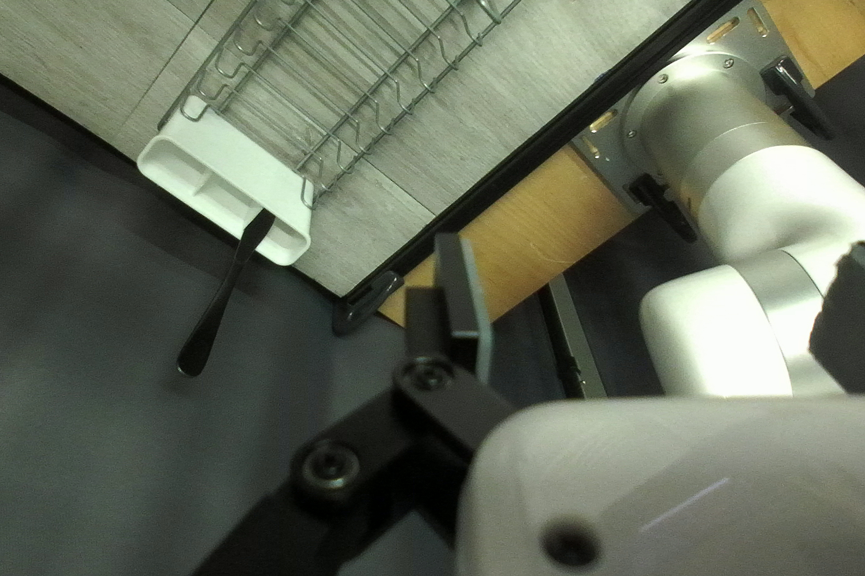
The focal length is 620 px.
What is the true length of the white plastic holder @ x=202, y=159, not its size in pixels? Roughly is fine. roughly 148 millimeters
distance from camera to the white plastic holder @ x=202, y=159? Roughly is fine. roughly 509 millimeters
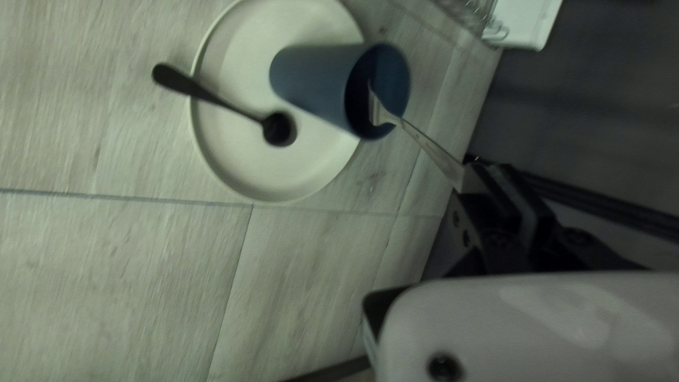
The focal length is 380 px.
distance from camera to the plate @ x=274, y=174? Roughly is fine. roughly 488 millimeters
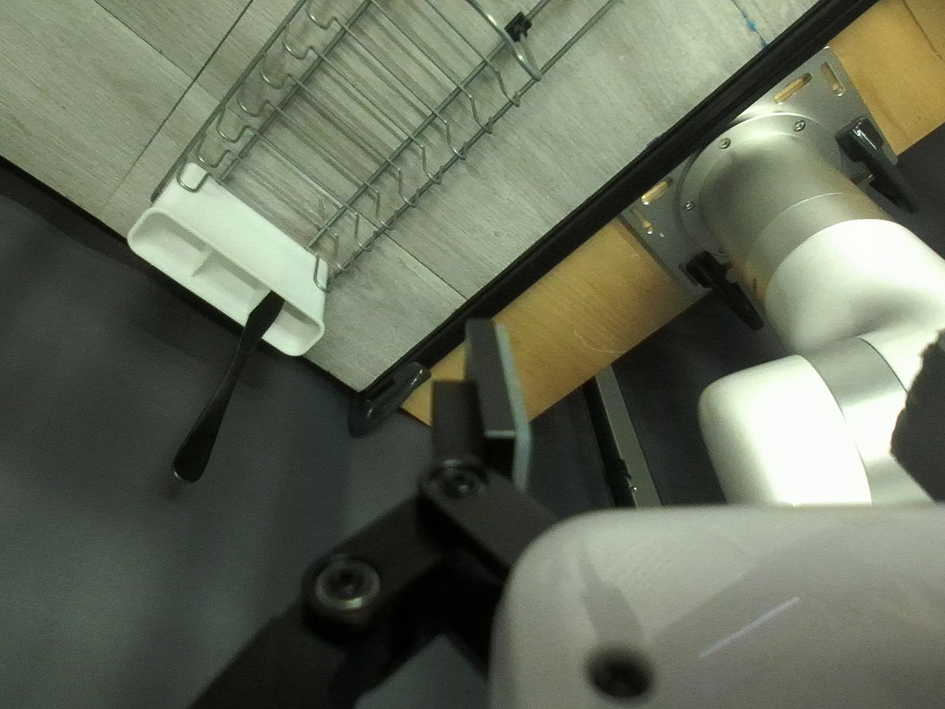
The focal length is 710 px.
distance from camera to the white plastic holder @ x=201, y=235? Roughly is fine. roughly 510 millimeters
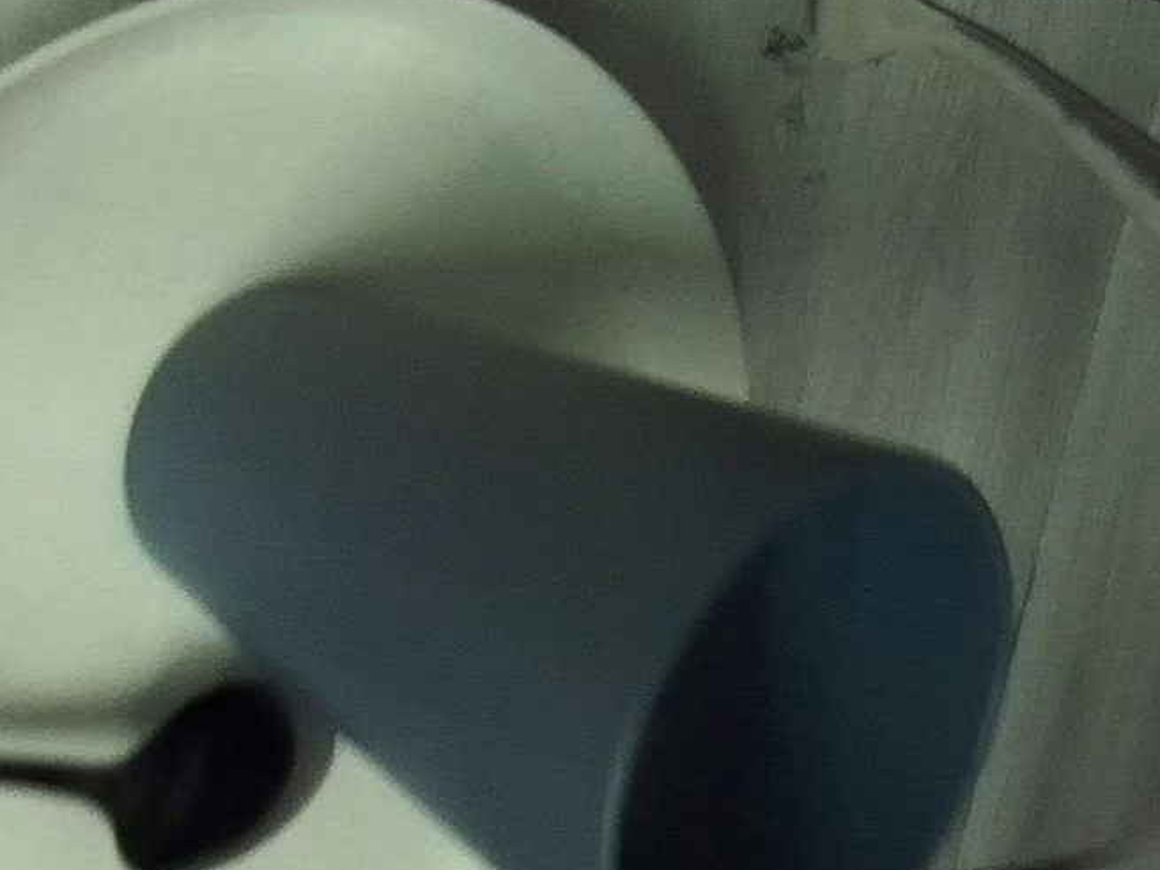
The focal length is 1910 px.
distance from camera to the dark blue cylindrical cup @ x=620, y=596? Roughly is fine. roughly 258 millimeters
